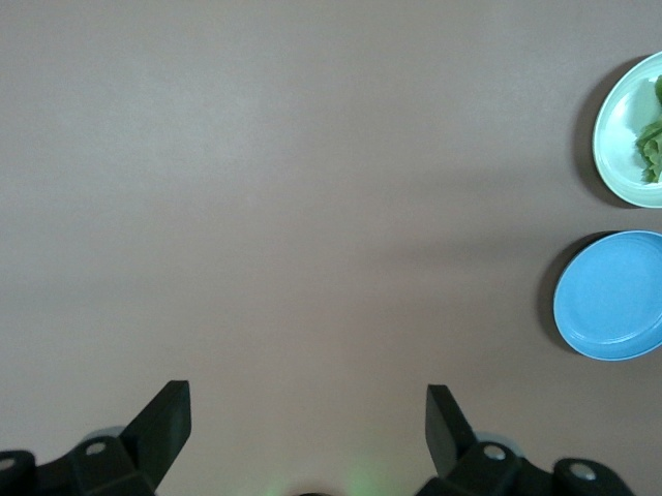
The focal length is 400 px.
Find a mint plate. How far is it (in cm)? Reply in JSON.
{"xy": [620, 135], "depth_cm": 52.3}
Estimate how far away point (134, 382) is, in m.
0.629
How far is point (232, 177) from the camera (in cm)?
54.8
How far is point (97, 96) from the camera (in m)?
0.523
